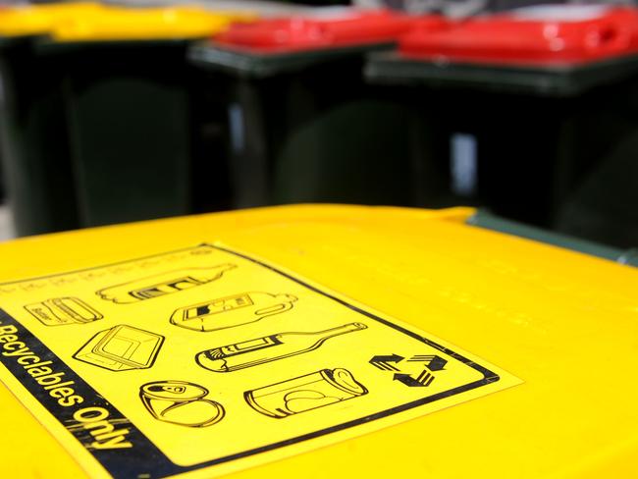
**The red bin lid seen at (322, 29): how long? No need to be exact.**
2 feet.

**Depth to the yellow wheelie bin lid seen at (146, 24), please. No need to be exact.**
11 feet.

**So how far away from us is the red bin lid seen at (322, 29) in this picture? No need to be exact.**
10 feet.

